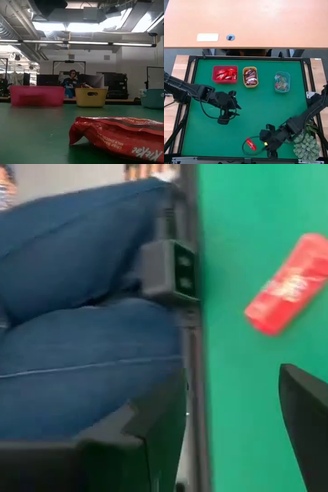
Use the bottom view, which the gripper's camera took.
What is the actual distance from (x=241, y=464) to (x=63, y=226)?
1.146 feet

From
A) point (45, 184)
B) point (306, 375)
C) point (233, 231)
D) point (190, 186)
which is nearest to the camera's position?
point (306, 375)

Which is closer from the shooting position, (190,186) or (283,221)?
(283,221)

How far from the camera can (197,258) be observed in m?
0.260

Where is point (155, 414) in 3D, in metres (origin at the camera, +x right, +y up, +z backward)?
(-0.002, -0.019, -0.067)

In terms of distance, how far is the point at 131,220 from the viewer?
1.162 ft

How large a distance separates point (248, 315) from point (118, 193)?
242 mm

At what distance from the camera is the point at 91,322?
14.31 inches

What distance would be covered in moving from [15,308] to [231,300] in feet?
1.016

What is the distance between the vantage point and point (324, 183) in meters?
0.211

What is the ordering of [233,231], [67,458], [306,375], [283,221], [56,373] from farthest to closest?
[56,373]
[233,231]
[283,221]
[306,375]
[67,458]

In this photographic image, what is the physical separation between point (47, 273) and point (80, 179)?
1.412 meters

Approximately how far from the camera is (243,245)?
24.3cm

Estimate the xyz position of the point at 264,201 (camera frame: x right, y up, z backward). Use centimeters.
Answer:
(8.3, 10.6, -23.7)

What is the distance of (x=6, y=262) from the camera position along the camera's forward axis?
0.417 meters

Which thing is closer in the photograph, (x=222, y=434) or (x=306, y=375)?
(x=306, y=375)

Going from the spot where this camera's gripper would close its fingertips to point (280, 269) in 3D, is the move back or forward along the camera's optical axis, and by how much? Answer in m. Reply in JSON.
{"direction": "forward", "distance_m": 0.110}

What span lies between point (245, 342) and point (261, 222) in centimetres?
10.0

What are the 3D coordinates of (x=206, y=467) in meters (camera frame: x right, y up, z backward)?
(0.036, -0.116, -0.242)

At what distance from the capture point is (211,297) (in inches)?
10.05

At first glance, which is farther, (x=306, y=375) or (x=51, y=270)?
(x=51, y=270)

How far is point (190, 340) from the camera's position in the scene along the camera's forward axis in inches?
10.34

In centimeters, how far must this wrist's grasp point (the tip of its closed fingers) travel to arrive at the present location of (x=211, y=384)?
14.5

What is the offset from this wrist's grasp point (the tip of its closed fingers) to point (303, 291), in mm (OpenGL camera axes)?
(73, 45, -94)

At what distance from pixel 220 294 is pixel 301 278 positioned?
0.233 feet

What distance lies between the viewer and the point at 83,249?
389 mm

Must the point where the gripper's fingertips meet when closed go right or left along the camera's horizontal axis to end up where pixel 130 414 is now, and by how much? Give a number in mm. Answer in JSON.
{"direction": "left", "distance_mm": 34}
